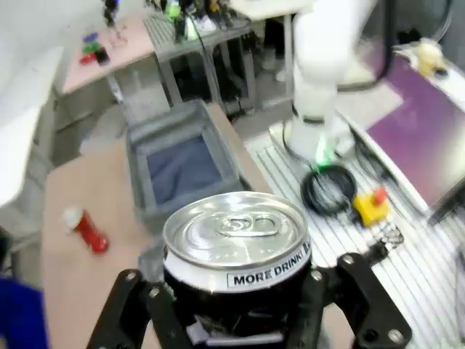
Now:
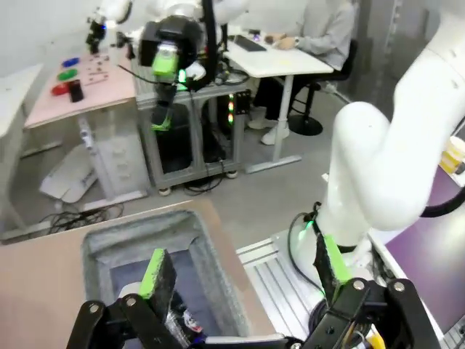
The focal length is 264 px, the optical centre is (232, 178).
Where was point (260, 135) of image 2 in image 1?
[274, 74]
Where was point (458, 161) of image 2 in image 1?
[433, 64]
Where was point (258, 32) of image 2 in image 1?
out of view
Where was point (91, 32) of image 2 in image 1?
[107, 7]
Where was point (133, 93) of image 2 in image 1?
[152, 48]
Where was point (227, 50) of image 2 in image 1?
[230, 3]
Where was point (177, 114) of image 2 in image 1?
[193, 63]
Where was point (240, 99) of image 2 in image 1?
[245, 41]
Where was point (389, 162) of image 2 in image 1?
[313, 40]
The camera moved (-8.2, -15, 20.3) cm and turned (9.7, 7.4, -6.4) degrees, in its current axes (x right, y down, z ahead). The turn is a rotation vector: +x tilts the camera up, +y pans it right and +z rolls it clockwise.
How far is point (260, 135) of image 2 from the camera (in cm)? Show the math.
Match in image 1: (274, 74)
Lens distortion: too large to triangulate
Estimated depth ≈ 223.8 cm
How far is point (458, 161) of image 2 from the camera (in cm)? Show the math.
Match in image 1: (433, 64)
Lens distortion: too large to triangulate
Estimated depth ≈ 65.1 cm
